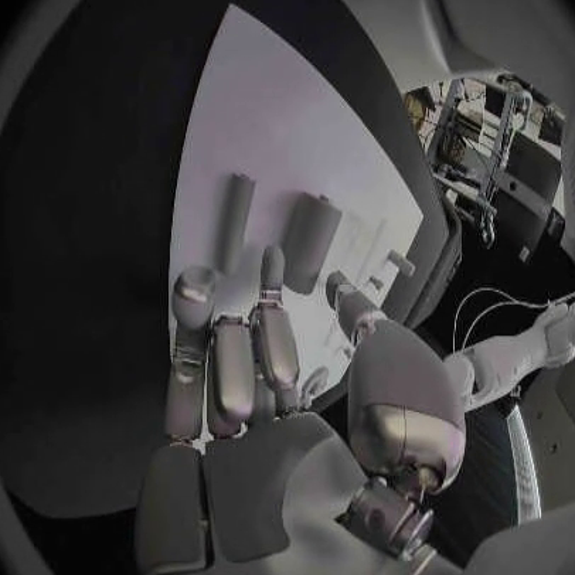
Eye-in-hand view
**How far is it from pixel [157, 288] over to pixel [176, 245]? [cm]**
About 3.0 cm.

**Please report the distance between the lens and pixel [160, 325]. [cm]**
About 12.7 cm.

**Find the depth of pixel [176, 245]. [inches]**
About 4.2 in.

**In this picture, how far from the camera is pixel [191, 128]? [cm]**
About 8.4 cm.

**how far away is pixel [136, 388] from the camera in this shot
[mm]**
About 134 mm.

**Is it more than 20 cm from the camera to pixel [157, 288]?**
No.

